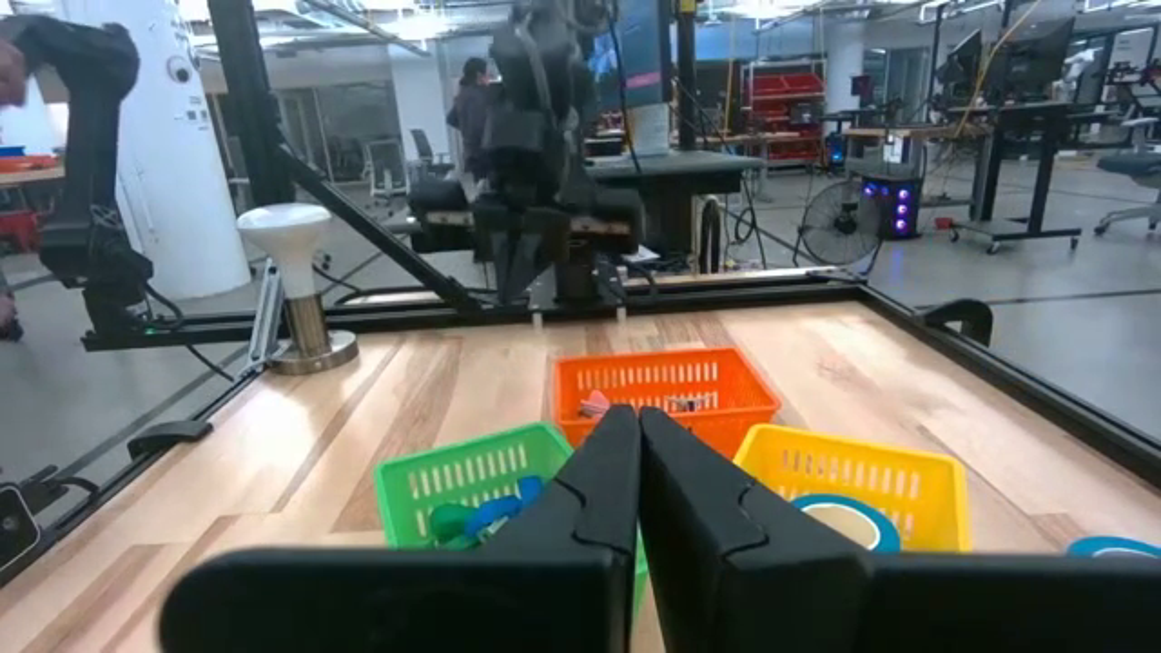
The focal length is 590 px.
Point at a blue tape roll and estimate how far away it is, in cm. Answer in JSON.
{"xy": [844, 501], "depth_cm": 33.5}
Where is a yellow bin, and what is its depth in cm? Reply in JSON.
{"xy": [909, 481], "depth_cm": 32.8}
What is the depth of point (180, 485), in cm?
44.9
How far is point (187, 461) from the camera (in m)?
0.481
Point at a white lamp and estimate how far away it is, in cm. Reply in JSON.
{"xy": [283, 227], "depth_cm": 59.7}
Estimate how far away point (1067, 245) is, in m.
3.495
